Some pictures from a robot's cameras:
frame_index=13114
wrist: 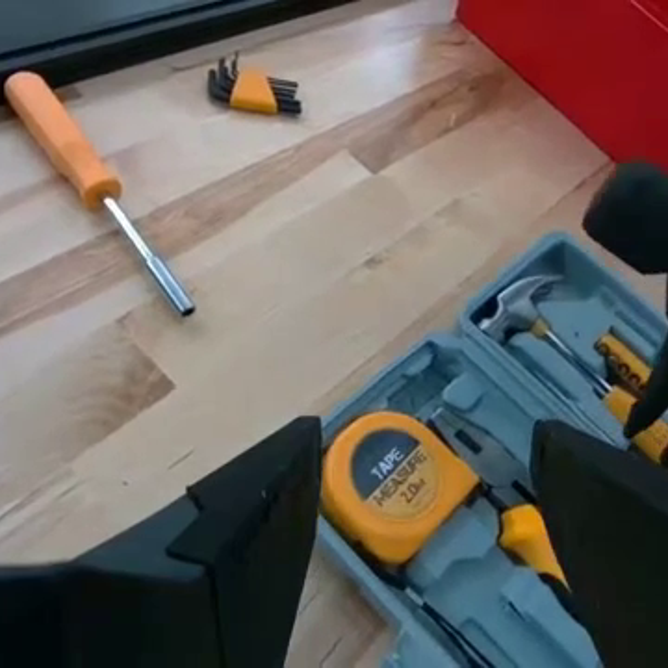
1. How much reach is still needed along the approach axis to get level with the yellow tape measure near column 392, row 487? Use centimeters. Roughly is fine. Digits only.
12
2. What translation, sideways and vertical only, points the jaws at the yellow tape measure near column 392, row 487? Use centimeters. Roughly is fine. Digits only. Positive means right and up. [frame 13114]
-1, -9
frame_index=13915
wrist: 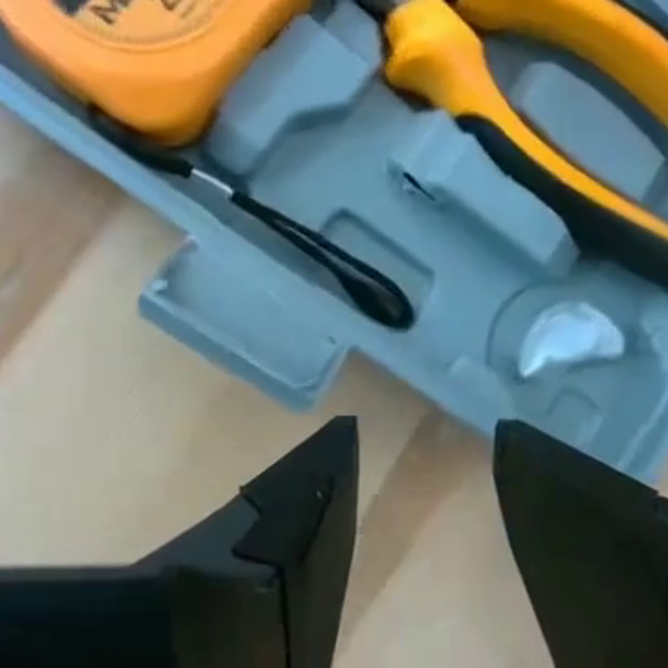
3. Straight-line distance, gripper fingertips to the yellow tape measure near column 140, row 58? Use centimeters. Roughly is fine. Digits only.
10
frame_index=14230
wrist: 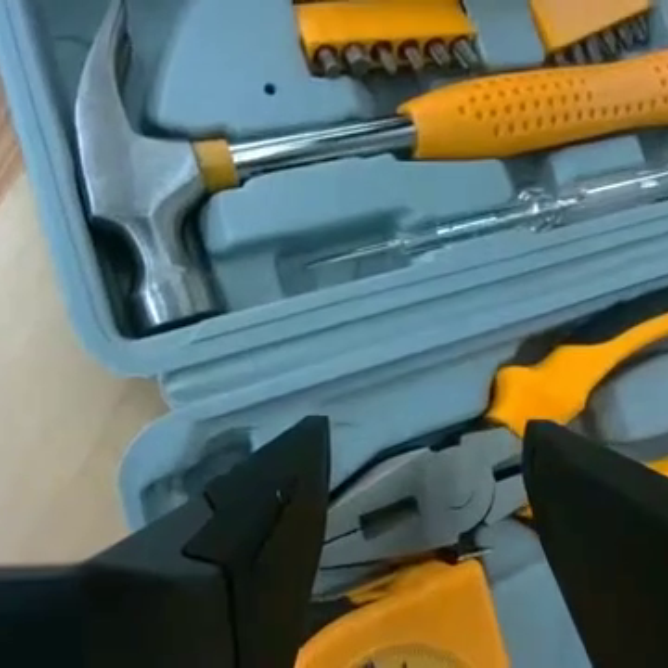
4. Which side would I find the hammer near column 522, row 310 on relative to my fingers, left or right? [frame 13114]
right
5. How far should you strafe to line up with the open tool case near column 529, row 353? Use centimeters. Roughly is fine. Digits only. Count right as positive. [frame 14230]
+3
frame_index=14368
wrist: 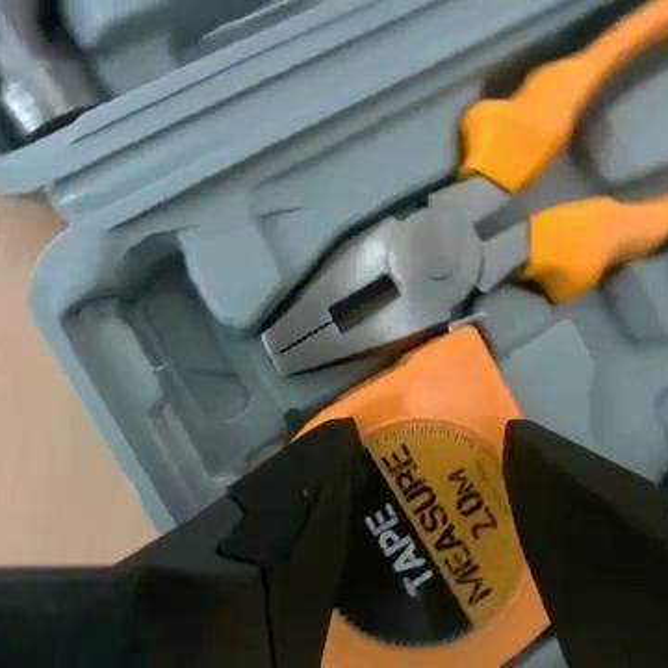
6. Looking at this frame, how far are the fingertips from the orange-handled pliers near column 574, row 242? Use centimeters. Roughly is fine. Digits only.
5
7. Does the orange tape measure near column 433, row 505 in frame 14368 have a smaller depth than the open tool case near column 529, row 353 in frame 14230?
yes
